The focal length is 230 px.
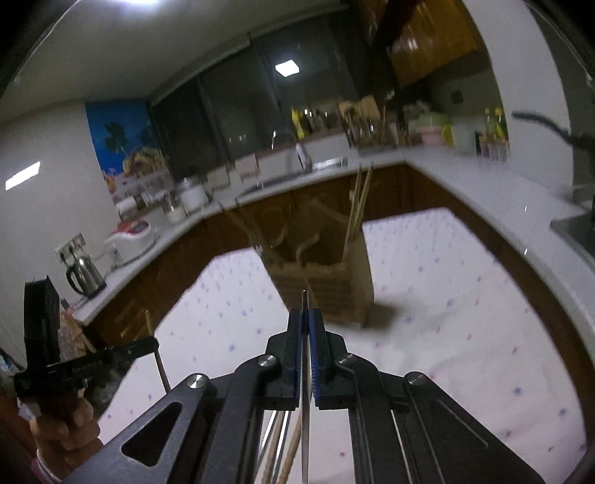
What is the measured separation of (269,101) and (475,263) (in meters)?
2.023

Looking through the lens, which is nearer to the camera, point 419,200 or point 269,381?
point 269,381

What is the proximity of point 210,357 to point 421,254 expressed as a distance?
1.503ft

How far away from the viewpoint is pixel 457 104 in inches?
40.01

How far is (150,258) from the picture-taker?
1.070m

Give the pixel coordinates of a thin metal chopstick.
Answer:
(305,427)

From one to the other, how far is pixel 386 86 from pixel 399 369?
2.020 metres

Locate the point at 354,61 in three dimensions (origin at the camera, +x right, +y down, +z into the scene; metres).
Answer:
(0.433, -1.621, 1.373)

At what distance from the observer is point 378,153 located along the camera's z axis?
144.2 centimetres

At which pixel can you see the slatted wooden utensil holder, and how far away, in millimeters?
[330, 286], 311 millimeters

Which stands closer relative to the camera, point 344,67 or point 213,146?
point 344,67

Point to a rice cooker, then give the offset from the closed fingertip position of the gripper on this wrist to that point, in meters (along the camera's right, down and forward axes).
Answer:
[130,232], offset (-0.977, -0.167, 0.898)

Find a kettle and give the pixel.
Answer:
(84,277)

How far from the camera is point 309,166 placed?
65.90 inches

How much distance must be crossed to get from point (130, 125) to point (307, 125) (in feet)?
5.802

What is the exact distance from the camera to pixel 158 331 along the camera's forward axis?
480mm

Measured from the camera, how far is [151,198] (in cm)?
168.6

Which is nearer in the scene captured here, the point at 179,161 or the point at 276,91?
the point at 276,91

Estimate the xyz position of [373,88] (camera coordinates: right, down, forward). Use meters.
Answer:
(0.590, -1.381, 1.454)

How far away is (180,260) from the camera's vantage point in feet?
4.293

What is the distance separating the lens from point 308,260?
0.323 m
